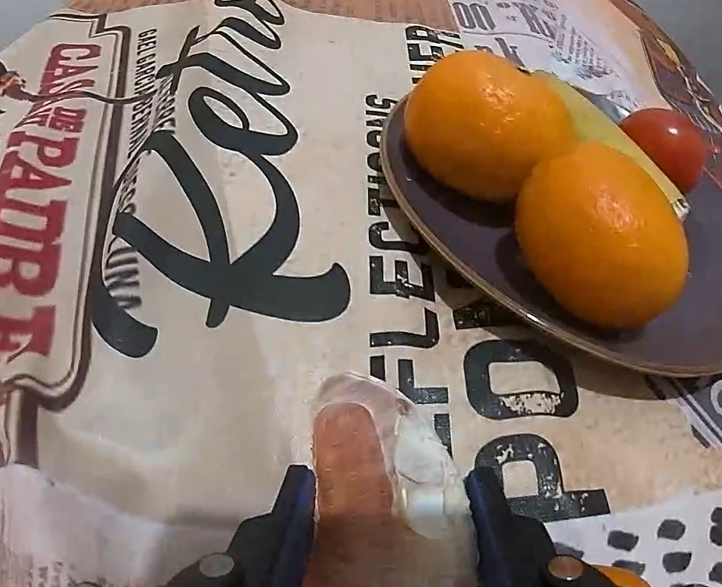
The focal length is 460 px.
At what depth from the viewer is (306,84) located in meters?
0.235

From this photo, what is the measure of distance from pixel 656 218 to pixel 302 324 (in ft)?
0.375

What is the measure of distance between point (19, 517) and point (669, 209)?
208mm

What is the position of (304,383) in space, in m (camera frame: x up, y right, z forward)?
(-0.026, -0.017, 0.133)

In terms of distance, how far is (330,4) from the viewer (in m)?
0.306

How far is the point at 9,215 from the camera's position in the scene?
145 millimetres

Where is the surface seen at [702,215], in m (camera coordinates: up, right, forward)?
(0.049, 0.178, 0.195)

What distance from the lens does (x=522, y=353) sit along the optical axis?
0.143m

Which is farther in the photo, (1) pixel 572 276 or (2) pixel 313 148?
(2) pixel 313 148

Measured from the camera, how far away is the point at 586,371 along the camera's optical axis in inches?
5.59

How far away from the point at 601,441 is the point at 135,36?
349mm

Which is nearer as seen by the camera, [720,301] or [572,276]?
[572,276]

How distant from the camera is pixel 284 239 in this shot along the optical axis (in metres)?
0.162

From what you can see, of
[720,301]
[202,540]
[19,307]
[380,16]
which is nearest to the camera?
[202,540]

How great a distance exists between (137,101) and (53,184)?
0.261 ft

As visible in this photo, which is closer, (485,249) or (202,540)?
(202,540)

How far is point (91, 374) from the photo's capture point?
12.5 centimetres

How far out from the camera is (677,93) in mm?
311

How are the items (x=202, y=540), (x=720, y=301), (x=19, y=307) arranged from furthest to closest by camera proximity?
(x=720, y=301), (x=19, y=307), (x=202, y=540)

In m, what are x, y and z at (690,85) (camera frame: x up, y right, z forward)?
(0.224, 0.318, 0.344)

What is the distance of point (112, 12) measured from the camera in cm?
27.3

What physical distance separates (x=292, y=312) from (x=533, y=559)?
101 mm

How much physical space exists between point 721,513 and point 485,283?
0.372ft
